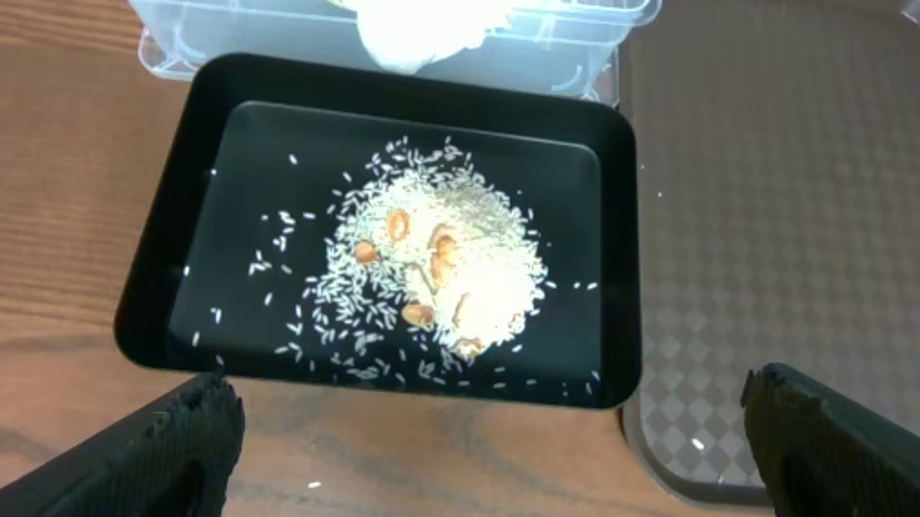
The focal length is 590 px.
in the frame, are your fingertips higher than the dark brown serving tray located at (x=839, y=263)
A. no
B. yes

A

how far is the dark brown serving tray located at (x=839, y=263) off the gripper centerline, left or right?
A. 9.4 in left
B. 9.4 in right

B

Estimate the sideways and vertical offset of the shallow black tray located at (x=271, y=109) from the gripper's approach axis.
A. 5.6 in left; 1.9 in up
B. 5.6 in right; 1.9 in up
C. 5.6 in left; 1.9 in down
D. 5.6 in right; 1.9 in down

C

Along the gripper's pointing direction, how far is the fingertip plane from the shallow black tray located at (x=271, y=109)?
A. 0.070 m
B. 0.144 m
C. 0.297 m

C

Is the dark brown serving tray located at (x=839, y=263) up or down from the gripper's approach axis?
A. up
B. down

B

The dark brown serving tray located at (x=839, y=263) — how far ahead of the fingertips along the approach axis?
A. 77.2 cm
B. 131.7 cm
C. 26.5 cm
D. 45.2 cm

C

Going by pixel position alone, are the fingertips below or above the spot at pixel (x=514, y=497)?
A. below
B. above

B

